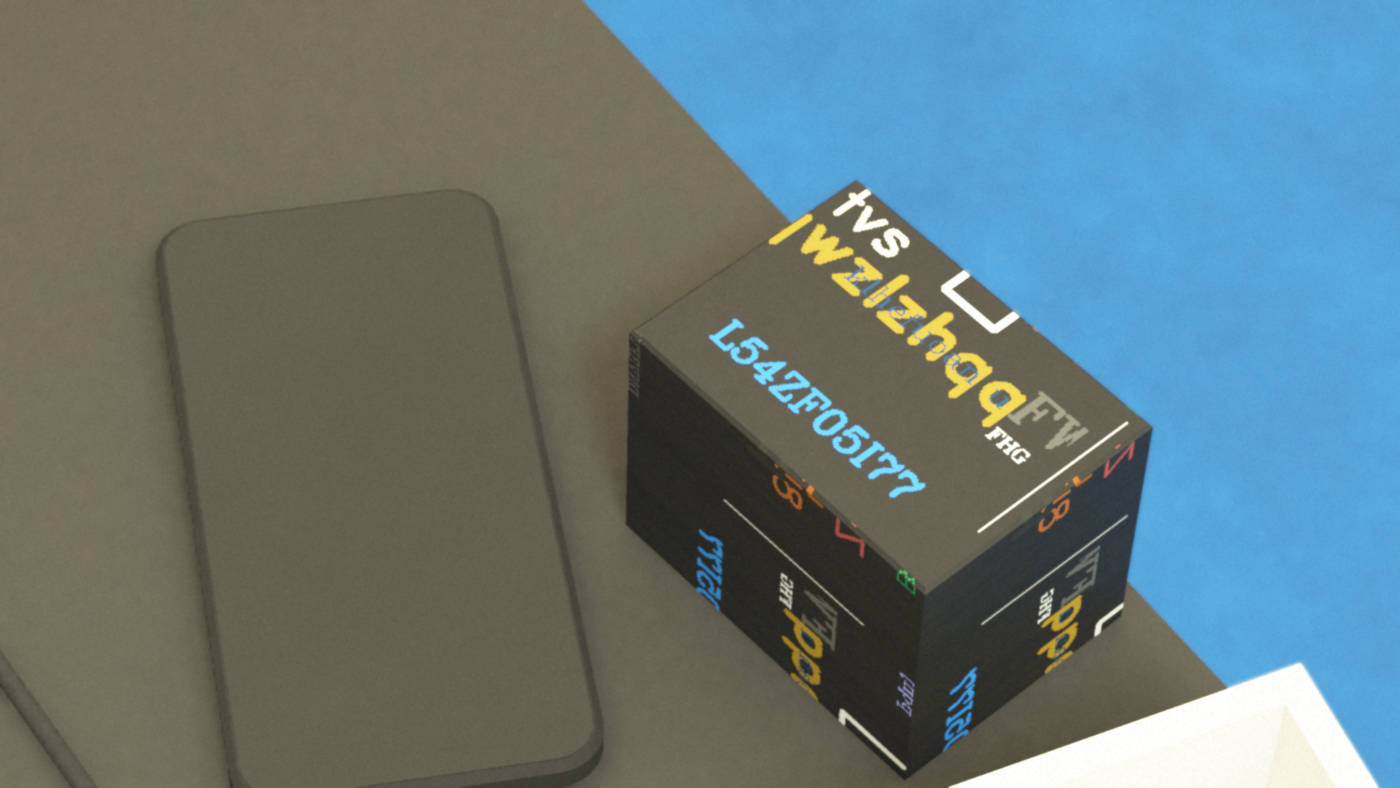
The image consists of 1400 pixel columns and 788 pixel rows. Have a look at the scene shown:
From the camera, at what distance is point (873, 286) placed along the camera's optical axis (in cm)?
80.9

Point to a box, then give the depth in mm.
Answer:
(882, 475), 781 mm

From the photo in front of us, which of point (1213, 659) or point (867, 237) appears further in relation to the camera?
point (1213, 659)

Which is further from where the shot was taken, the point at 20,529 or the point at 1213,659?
the point at 1213,659

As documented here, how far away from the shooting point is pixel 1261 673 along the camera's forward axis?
5.785ft

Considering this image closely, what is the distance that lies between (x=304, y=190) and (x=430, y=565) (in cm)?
10.5

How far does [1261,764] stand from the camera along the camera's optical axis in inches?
29.43

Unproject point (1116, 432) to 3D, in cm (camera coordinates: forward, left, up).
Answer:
(78.9, -7.5, -0.7)

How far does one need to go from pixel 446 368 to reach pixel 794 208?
1.057 meters

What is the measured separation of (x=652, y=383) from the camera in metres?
0.805

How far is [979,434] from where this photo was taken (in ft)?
2.584

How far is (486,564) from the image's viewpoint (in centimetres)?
83.1

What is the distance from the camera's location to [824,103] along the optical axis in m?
1.949

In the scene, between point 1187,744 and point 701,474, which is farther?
point 701,474

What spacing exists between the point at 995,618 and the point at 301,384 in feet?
0.496

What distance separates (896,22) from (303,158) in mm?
1096

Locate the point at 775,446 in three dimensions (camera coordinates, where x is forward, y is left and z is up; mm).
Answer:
(785, -13, -9)

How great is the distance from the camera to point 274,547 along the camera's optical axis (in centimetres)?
83.2
